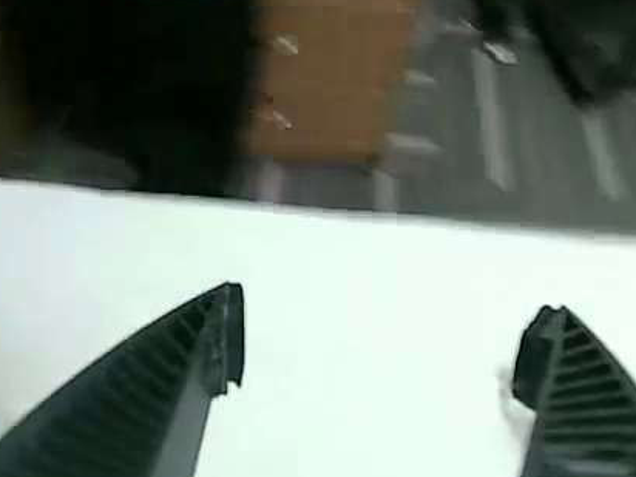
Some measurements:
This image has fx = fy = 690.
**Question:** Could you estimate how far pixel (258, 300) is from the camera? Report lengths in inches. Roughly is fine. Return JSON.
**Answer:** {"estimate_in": 17}

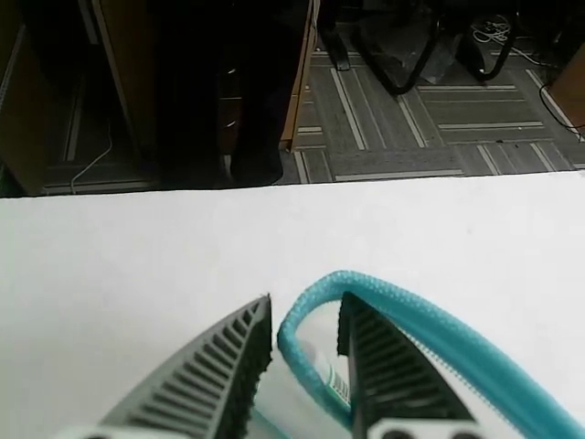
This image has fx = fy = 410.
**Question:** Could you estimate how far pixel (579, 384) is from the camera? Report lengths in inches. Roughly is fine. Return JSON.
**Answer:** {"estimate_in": 13}

